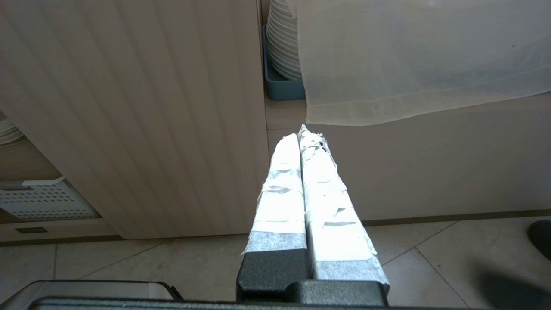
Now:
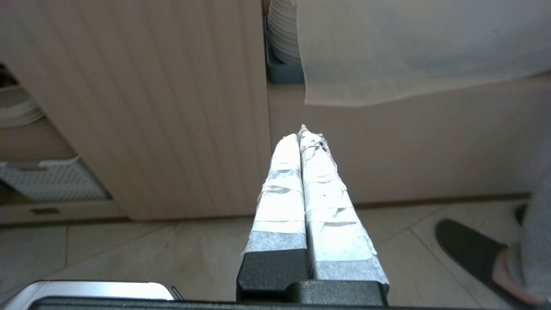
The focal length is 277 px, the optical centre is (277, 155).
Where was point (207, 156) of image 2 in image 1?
[201, 176]
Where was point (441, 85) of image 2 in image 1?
[452, 100]
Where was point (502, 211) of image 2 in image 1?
[513, 228]
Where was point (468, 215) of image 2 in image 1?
[477, 232]
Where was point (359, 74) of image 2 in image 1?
[364, 90]
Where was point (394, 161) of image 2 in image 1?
[401, 179]
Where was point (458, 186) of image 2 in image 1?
[467, 203]
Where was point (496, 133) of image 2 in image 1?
[509, 149]
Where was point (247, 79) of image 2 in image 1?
[243, 97]
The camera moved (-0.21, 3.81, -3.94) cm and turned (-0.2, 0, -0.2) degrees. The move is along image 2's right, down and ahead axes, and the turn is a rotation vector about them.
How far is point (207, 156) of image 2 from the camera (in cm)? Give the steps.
Same point in image 1: (201, 176)
Lens distortion: small
With the camera's turn undone = (201, 176) rotated by (0.2, 0, 0.2) degrees = (201, 175)
Shift in y = 175 - 156 = 19 px
Pixels from centre = 175 - 155 = 20 px
Depth = (focal length * move down - pixels from centre * move ahead) / shift = (277 * 3.81 - 20 * (-3.94)) / 19 = (1055.37 - (-78.8)) / 19 = 1134.17 / 19 = 59.7 cm
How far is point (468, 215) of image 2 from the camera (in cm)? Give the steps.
Same point in image 1: (477, 232)
Lens distortion: small
With the camera's turn undone = (477, 232) rotated by (0.2, 0, 0.2) degrees = (477, 232)
Shift in y = 232 - 215 = 17 px
Pixels from centre = 232 - 155 = 77 px
Depth = (focal length * move down - pixels from centre * move ahead) / shift = (277 * 3.81 - 77 * (-3.94)) / 17 = (1055.37 - (-303.38)) / 17 = 1358.75 / 17 = 79.9 cm
